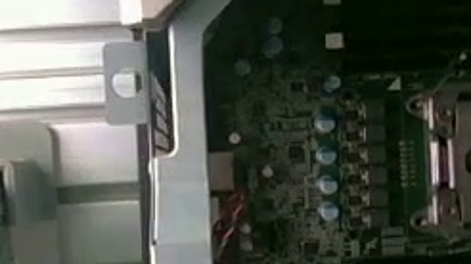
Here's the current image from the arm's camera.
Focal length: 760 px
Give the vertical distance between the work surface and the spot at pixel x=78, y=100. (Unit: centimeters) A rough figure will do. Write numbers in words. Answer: zero centimetres
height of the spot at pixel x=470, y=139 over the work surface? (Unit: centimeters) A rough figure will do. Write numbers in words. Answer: two centimetres
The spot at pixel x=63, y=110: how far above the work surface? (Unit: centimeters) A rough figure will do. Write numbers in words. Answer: zero centimetres
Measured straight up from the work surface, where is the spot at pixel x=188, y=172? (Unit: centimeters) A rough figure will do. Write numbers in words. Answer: fifteen centimetres
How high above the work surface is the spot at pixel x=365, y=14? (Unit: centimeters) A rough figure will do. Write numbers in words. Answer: two centimetres
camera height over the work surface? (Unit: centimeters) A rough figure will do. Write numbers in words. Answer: thirty-eight centimetres
